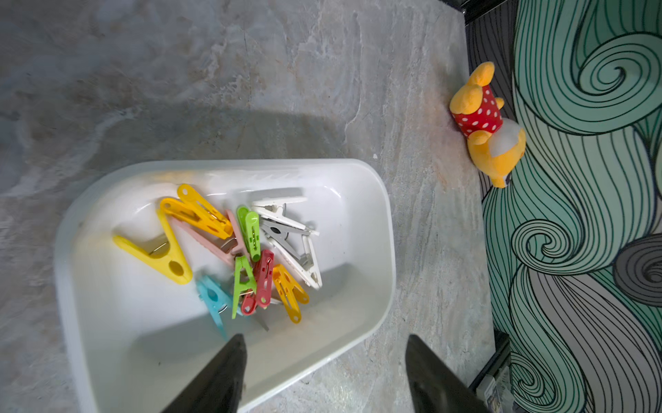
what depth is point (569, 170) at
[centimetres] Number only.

45.7

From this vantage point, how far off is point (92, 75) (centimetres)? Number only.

17.1

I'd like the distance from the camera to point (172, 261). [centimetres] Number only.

18.7

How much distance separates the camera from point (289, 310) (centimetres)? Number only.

24.3

